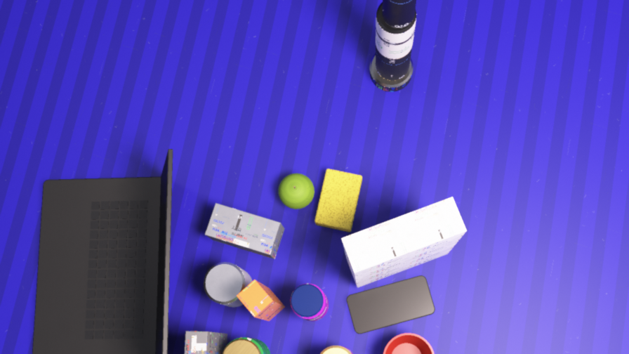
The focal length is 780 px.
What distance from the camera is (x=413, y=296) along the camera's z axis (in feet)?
4.755

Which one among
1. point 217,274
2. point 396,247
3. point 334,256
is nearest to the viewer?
point 396,247

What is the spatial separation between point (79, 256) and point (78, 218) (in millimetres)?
76

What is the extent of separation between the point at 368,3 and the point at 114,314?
790 millimetres

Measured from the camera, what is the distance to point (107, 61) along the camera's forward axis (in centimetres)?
160.2

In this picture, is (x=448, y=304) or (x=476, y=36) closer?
(x=448, y=304)

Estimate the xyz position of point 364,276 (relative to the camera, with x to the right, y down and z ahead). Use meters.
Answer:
(0.083, 0.165, 1.297)

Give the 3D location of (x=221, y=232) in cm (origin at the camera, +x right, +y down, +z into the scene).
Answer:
(-17.0, 10.2, 143.2)

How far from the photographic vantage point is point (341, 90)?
5.098 ft

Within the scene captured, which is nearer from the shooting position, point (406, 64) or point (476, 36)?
point (406, 64)

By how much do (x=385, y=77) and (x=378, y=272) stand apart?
0.400m

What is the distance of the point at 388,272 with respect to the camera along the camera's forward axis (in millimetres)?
1398

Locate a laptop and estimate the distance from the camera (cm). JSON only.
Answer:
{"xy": [104, 265], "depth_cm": 149.7}

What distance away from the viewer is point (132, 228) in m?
1.510

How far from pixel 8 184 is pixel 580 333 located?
3.724 ft

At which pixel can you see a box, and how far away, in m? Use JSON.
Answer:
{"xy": [260, 300], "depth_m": 1.283}

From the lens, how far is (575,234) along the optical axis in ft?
4.794

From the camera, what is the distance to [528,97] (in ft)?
5.001

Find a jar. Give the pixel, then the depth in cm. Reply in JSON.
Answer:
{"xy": [309, 302], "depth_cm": 132.9}

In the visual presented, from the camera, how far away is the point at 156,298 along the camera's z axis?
4.848 feet
